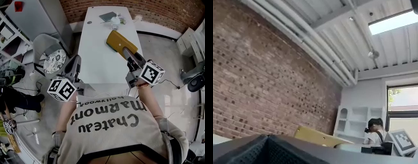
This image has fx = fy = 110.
Prompt: Is the camera closer to the surface at (337, 122) than to the surface at (227, 19)?
Response: no

Prompt: distance camera the surface at (362, 95)
Response: 3.14 m

Prompt: What's the depth of the surface at (213, 0) in this frame?
Response: 0.90 m

Prompt: Depth check: is the surface at (336, 111) in front of the surface at (310, 61) from the camera's point of view?
Response: no

